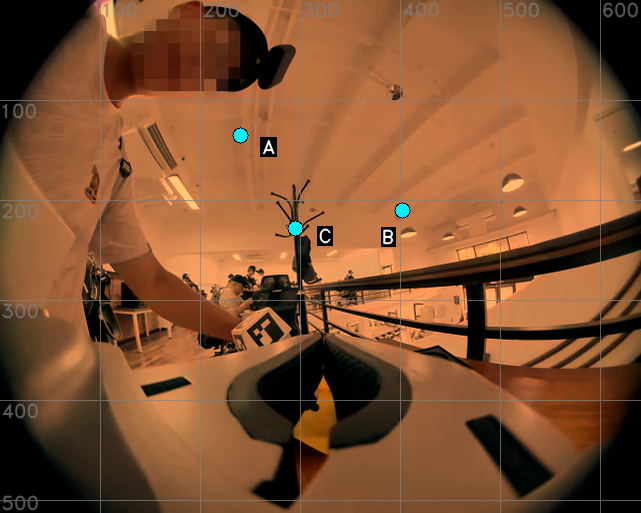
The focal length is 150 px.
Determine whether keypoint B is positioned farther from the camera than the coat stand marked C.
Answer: Yes.
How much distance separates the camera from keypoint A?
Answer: Estimated at 2.18m.
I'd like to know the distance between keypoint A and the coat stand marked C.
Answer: 2.70m
